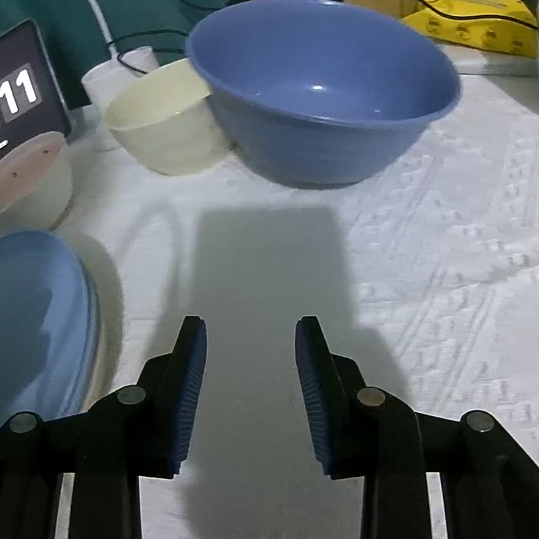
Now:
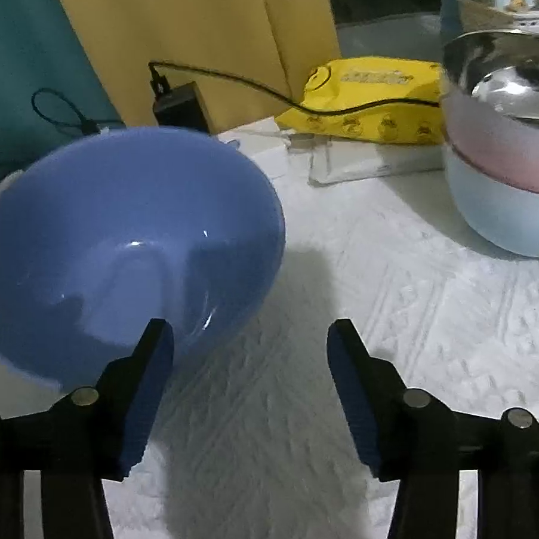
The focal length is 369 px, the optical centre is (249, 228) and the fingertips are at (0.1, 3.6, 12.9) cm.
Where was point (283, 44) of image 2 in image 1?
out of view
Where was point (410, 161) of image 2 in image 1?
[507, 65]
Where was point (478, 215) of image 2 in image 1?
out of view
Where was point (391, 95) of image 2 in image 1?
[494, 12]
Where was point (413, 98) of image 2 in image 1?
[511, 17]
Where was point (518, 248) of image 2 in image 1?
out of view
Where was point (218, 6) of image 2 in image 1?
out of view
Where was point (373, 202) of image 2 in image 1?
[481, 89]
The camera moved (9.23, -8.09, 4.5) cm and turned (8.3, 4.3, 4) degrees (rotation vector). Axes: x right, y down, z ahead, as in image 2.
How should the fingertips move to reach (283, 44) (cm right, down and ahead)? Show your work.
Match in image 1: out of view, so can't triangulate
Depth by eye ≈ 30.2 cm
Right of the camera ≈ 3.0 cm
Down from the camera ≈ -16.6 cm
Offset = (right, down, depth) − fingertips = (3.0, -16.6, 30.2) − (0.1, 3.6, 12.9) = (2.9, -20.2, 17.3) cm
Is that point where the fingertips would close? no
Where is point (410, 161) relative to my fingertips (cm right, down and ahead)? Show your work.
Match in image 1: (507, 65)
Lens distortion: too large to triangulate
Depth by eye ≈ 25.8 cm
Right of the camera ≈ 12.2 cm
Down from the camera ≈ -5.1 cm
Offset = (right, down, depth) − fingertips = (12.2, -5.1, 25.8) − (0.1, 3.6, 12.9) = (12.1, -8.7, 12.9) cm
Is that point where the fingertips would close? no
